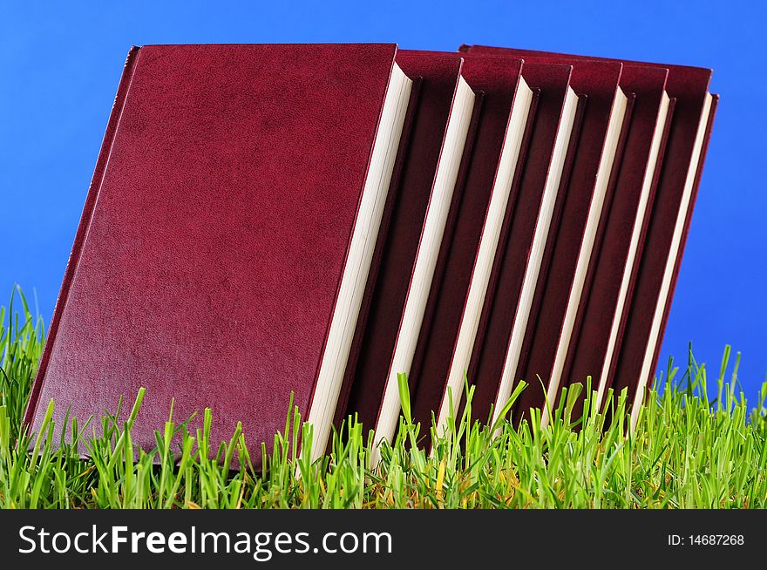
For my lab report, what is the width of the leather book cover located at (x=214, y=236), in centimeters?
15.1 cm
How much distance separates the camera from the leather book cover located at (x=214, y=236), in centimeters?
73.0 cm
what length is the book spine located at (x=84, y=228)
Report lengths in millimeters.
231 mm
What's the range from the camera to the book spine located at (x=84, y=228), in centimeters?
76.2 cm
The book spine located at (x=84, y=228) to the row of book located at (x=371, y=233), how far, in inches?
6.8 in
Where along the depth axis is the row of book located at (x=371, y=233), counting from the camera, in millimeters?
731 mm
